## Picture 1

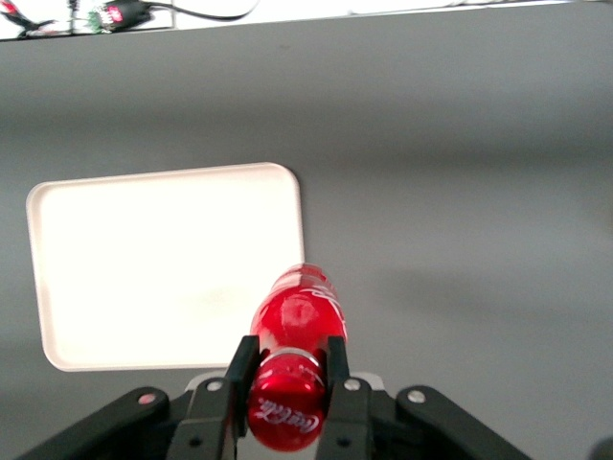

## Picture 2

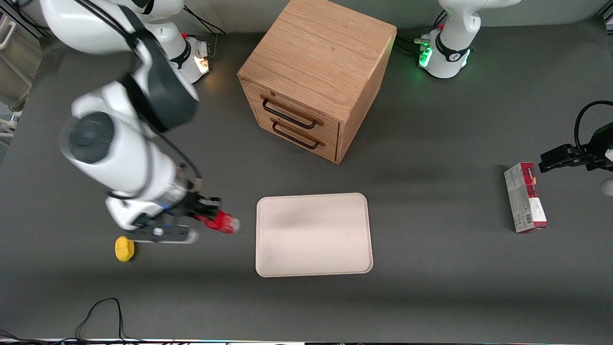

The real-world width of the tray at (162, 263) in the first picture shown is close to 10 inches.
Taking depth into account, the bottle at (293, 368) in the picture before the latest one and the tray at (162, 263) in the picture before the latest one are 16 inches apart.
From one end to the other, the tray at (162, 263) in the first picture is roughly 14 inches.
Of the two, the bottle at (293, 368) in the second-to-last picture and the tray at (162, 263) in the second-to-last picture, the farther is the tray.
